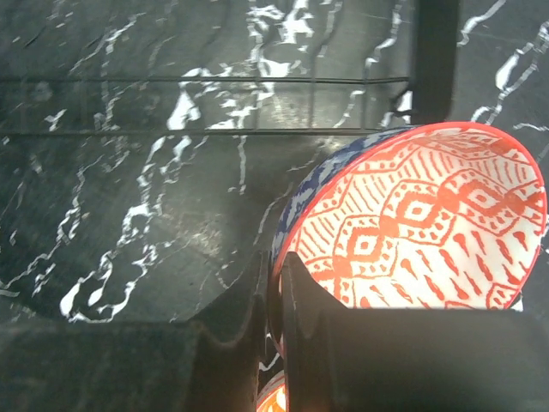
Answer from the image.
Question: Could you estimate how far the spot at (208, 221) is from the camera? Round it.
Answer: 11 inches.

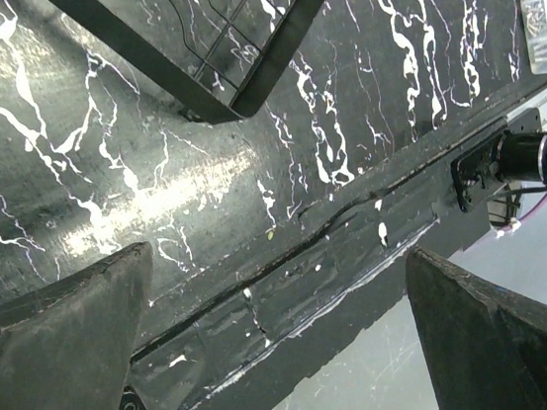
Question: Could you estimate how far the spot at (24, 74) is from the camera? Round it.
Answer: 10 inches.

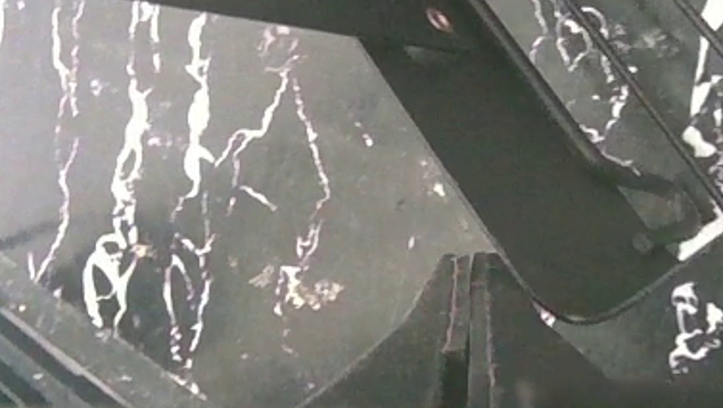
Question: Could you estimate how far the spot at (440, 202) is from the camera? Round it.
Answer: 9 inches.

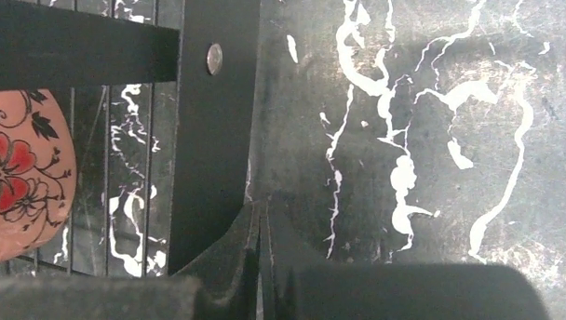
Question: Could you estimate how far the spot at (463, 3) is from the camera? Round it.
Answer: 5 inches.

